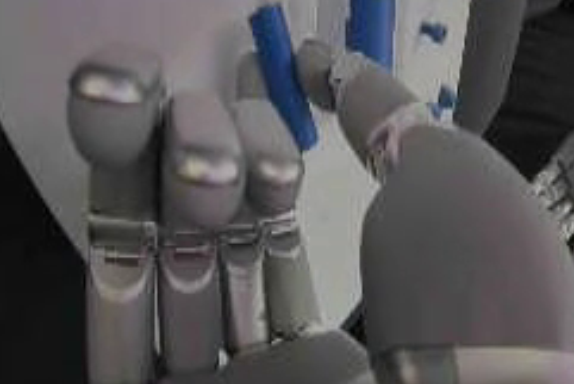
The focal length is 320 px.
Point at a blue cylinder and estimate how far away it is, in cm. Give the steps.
Location: (370, 29)
Endpoints: (348, 20), (394, 20)
Apparent size = 394 - 348 = 46 px
True size ≈ 2.4 cm
Distance = focal length * true size / apparent size = 320 * 2.4 / 46 = 16.7 cm
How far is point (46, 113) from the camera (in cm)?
8.9
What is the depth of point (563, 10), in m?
2.26
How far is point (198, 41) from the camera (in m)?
0.13
